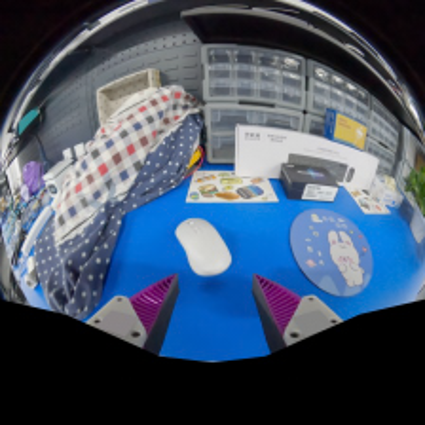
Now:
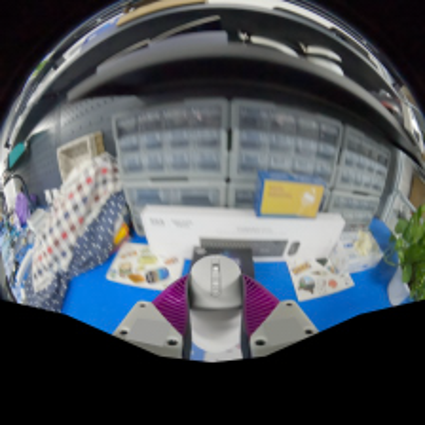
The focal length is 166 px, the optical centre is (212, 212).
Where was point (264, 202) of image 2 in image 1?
[336, 128]
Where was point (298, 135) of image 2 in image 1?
[346, 92]
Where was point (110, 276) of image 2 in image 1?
[191, 198]
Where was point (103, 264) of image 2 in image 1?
[176, 189]
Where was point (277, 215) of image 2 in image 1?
[343, 141]
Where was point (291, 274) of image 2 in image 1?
[352, 195]
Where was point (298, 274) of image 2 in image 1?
[356, 196]
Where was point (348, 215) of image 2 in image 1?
[376, 160]
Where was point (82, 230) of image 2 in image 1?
[156, 144]
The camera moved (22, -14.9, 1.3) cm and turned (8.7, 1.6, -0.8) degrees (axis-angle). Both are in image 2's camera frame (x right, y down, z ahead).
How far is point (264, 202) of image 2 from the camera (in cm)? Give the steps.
Same point in image 1: (336, 128)
Lens distortion: too large to triangulate
Estimated depth ≈ 32.9 cm
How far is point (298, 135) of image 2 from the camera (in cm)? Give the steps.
Same point in image 1: (346, 92)
Lens distortion: too large to triangulate
Estimated depth ≈ 30.3 cm
